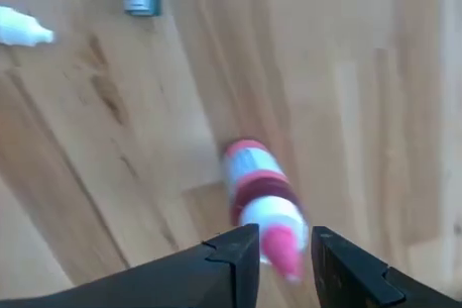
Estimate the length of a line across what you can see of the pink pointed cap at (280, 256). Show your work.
Physical size ≈ 1.2 cm
Edges: (272, 263), (297, 244)
Size in the image = √((297 − 272)² + (263 − 244)²) = 31 px
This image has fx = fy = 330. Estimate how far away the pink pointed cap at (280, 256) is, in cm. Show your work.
Distance from the camera = focal length × physical size ÷ size in the image = 330 × 1.2 ÷ 31 = 12.8 cm
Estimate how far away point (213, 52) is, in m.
0.193
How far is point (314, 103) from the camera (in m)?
0.215
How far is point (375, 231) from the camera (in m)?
0.267
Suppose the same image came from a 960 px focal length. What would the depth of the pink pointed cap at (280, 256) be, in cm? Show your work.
Distance from the camera = focal length × physical size ÷ size in the image = 960 × 1.2 ÷ 31 = 37.2 cm
